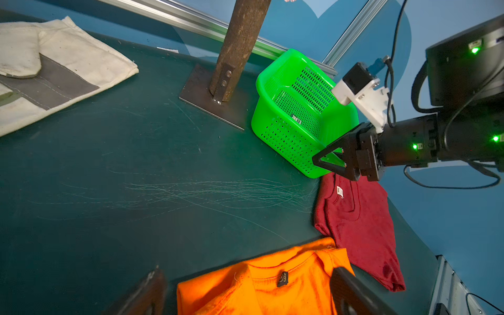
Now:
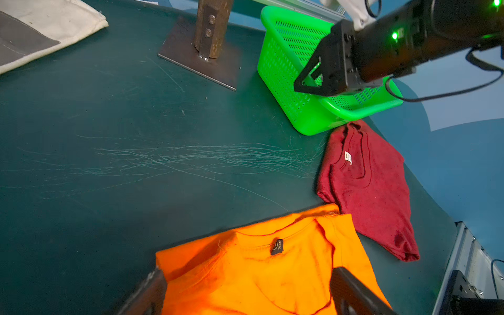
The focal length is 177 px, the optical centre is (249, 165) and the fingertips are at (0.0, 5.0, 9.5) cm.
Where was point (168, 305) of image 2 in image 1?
out of view
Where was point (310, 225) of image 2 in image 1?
[310, 258]
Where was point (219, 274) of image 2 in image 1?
[235, 305]
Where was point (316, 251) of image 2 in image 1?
[316, 283]
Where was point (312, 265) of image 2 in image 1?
[313, 297]
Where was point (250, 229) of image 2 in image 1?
[259, 261]
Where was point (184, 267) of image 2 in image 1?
[203, 298]
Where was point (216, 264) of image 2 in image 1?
[233, 296]
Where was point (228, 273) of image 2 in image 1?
[242, 304]
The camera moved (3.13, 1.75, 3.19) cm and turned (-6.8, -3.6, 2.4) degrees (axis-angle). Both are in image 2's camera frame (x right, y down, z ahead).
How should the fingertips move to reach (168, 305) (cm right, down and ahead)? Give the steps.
Same point in image 1: out of view, so can't triangulate
Depth ~ 14.9 cm
Right of the camera ~ -6.9 cm
Down from the camera ~ 11.1 cm
From the fingertips = (right, down, depth) - fingertips = (-6.9, 11.1, 14.9) - (0.0, 5.0, 9.5) = (-6.9, 6.1, 5.4) cm
Between the fingers? no
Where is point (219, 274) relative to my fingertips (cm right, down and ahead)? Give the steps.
Same point in image 1: (235, 305)
Lens distortion: small
Without the rotation = (235, 305) rotated by (6.8, 3.6, -2.4) degrees = (252, 274)
Shift in x = 252 - 219 = 33 px
Pixels from centre = 252 - 249 = 3 px
Depth = (focal length * move right - pixels from centre * move ahead) / shift = (177 * 3.13 - 3 * 3.19) / 33 = (554.01 - 9.57) / 33 = 544.44 / 33 = 16.5 cm
Right of the camera ~ -2.8 cm
Down from the camera ~ 9.5 cm
From the fingertips = (right, down, depth) - fingertips = (-2.8, 9.5, 16.5) - (0.0, 5.0, 9.5) = (-2.8, 4.5, 7.0) cm
Between the fingers? no
